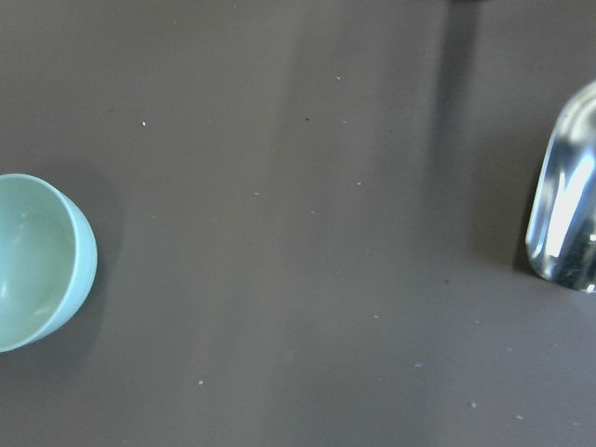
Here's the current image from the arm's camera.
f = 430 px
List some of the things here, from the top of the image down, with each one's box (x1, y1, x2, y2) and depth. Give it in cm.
- shiny metal cup: [526, 82, 596, 292], 28.5 cm
- light green cup: [0, 174, 97, 352], 37.1 cm

